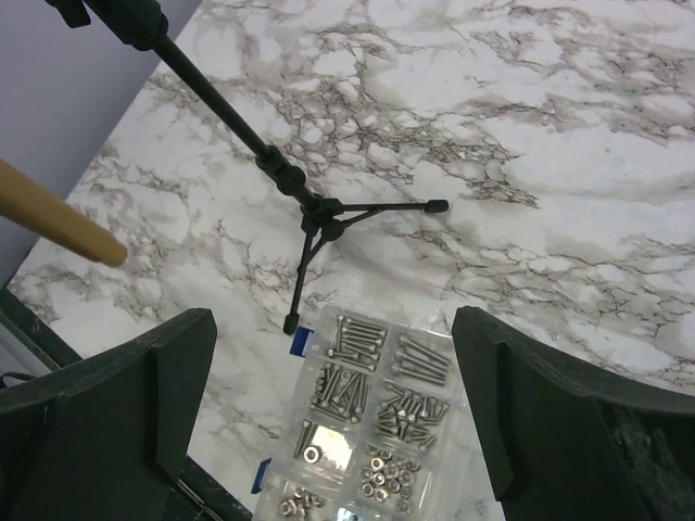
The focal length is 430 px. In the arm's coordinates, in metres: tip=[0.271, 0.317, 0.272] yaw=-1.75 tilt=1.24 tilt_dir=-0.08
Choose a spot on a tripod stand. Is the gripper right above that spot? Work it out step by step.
Tripod stand: pixel (138, 22)
Where the gripper would land: (425, 379)
Error right in the picture ≈ -0.078 m
Error up in the picture ≈ 0.129 m
Picture right, in the arm's axes = (cos(yaw), sin(yaw)) = (cos(-1.75), sin(-1.75)) = (-0.178, -0.984)
Picture up, in the arm's axes = (-sin(yaw), cos(yaw)) = (0.984, -0.178)
Move = error right · picture right + error up · picture up = -0.078 · (-0.178, -0.984) + 0.129 · (0.984, -0.178) = (0.141, 0.054) m
Goal = tip + move = (0.271, 0.317) + (0.141, 0.054) = (0.412, 0.371) m
Length of the move = √(0.141² + 0.054²) = 0.151 m
Lined up (within 0.02 m)? 0.151 ≥ 0.02, so no
